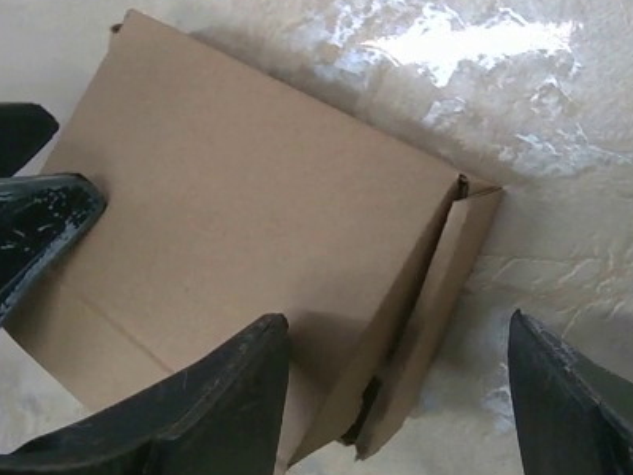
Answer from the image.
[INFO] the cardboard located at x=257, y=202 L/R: left
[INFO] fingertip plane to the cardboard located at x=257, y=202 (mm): 31
